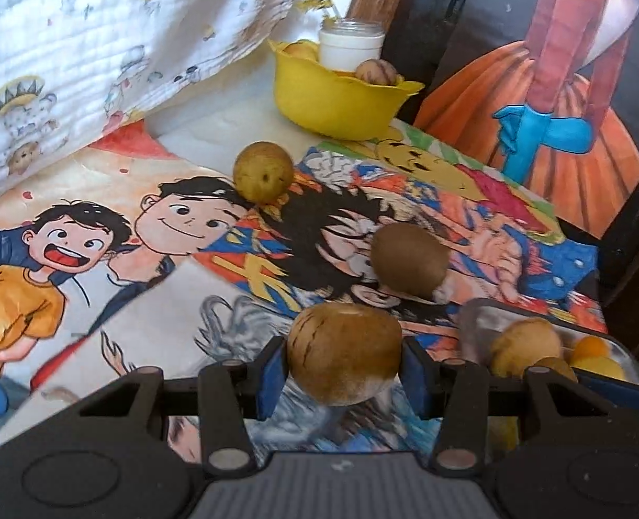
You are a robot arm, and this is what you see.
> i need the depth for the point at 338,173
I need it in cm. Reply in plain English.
From the lens, the point at 338,173 is about 41.7 centimeters away.
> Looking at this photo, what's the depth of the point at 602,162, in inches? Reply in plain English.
Measured from the camera, the point at 602,162 is 28.7 inches away.
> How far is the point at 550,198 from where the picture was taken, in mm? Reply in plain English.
The point at 550,198 has a depth from the camera of 818 millimeters.
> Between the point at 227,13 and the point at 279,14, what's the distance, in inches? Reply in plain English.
Taking depth into account, the point at 227,13 and the point at 279,14 are 5.0 inches apart.
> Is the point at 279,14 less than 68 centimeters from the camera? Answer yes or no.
yes
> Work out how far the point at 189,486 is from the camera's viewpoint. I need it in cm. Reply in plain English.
Along the camera's viewing axis, the point at 189,486 is 5.3 centimeters out.
